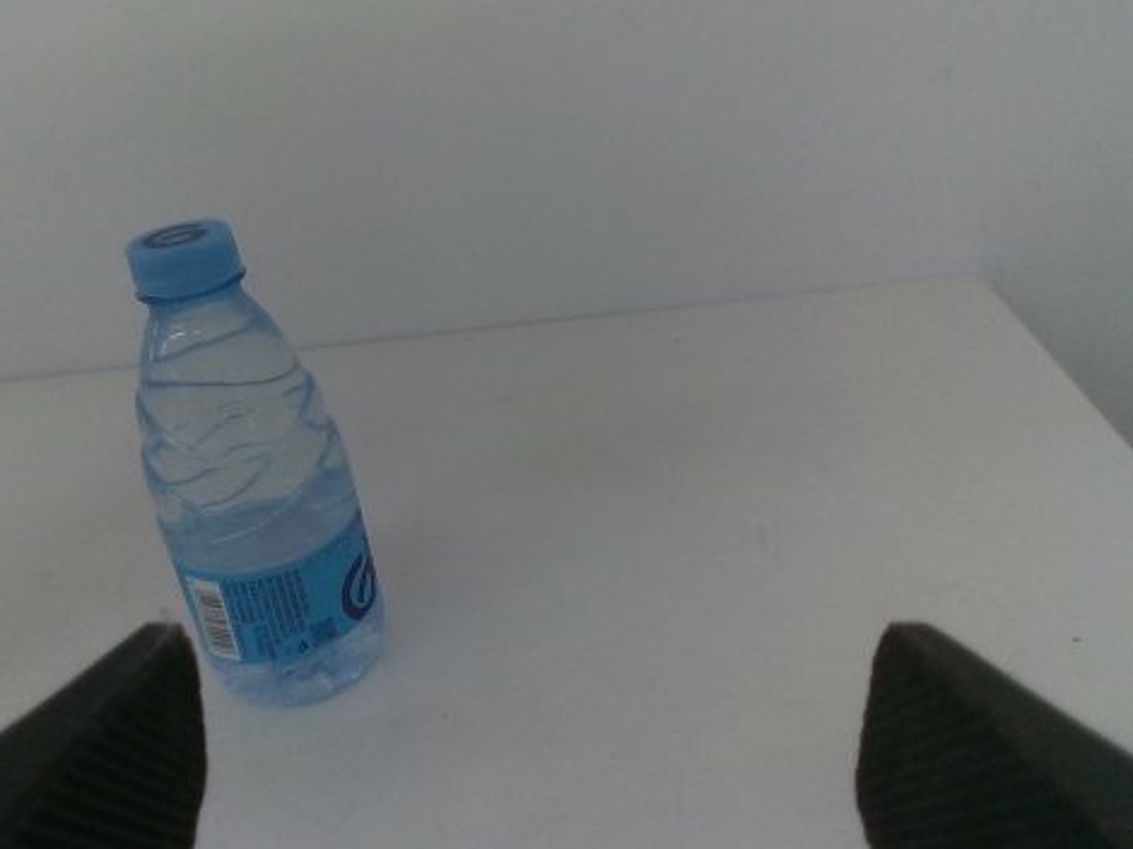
### Could you tell me whether the bottle near 247,471 would fit into a gap 9 cm wide?
A) No B) Yes
B

### Let me know the depth of the bottle near 247,471.
A) 83.4 cm B) 130.7 cm C) 53.2 cm D) 33.9 cm
D

### Let me know the length of the bottle near 247,471.
A) 7.3 cm B) 11.0 cm C) 16.6 cm
C

